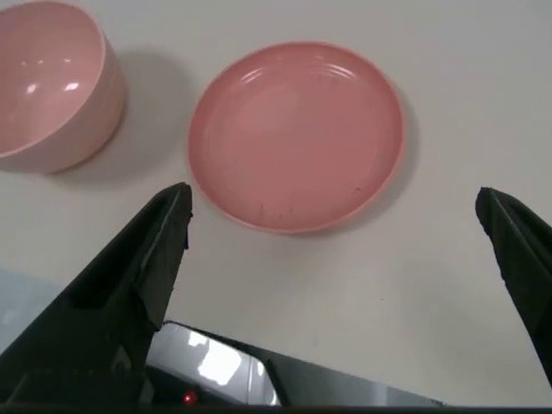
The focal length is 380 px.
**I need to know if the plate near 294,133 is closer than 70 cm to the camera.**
Yes

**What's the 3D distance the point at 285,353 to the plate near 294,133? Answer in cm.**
Approx. 17.6 cm

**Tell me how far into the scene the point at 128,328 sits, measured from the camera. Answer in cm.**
Approx. 8.4 cm

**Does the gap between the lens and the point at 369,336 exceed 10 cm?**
Yes

